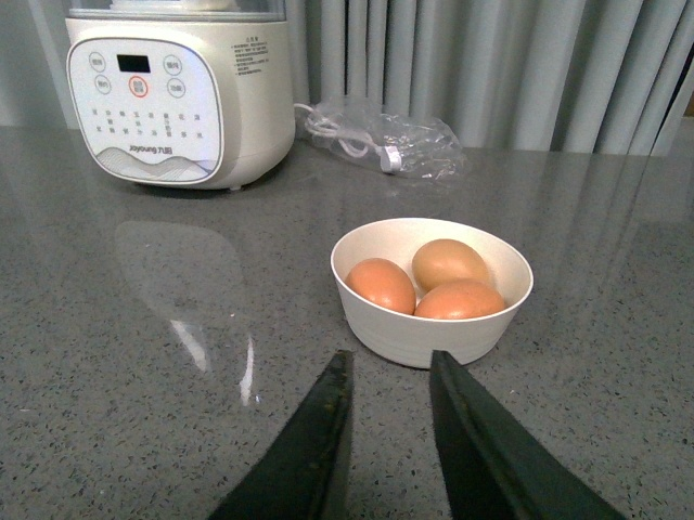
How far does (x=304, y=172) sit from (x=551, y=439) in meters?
0.42

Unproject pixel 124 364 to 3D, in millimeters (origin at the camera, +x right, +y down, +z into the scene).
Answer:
(-129, 57, 247)

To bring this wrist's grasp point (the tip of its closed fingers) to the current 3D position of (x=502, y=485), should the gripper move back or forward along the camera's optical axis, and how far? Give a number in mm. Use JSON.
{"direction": "back", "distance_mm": 39}

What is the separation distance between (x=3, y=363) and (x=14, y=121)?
683 millimetres

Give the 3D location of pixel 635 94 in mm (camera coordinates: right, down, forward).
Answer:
(406, -241, 602)

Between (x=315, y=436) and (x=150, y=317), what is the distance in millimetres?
247

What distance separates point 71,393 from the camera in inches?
8.94

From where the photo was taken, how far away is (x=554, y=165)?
0.59 metres

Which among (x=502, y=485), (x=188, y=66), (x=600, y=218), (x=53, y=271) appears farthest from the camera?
(x=600, y=218)

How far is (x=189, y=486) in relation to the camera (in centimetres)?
18.5

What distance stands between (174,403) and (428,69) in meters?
0.56

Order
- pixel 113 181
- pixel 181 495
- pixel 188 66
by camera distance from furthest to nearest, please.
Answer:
pixel 113 181 → pixel 188 66 → pixel 181 495

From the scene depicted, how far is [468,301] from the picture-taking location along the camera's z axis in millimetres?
232

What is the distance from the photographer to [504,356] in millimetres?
258

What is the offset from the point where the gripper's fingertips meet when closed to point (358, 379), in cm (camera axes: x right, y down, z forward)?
(-0.2, 4.1, 13.9)

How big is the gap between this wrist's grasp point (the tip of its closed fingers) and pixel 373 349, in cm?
15.1

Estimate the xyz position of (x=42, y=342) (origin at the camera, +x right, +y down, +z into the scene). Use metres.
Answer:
(-0.186, 0.047, 0.261)

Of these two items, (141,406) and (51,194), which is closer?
(141,406)

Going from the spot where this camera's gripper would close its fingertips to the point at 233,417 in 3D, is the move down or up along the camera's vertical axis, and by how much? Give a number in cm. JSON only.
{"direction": "down", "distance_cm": 5.4}

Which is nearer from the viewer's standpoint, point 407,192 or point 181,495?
point 181,495

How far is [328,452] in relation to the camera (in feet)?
0.23

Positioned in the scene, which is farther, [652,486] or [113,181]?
[113,181]

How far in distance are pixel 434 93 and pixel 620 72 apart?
259 millimetres

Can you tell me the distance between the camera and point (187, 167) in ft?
1.39

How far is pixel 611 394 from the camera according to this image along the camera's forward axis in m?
0.23

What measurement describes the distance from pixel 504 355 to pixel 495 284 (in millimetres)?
46

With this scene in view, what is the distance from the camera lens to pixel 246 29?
1.288 ft
